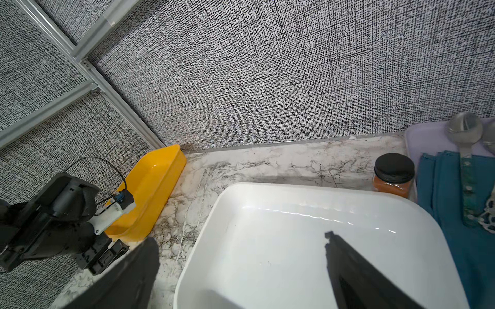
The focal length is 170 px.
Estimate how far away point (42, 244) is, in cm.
26.5
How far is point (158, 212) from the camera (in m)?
0.58
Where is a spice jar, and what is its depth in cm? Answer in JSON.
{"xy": [392, 175], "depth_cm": 23.9}
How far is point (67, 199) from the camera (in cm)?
28.7
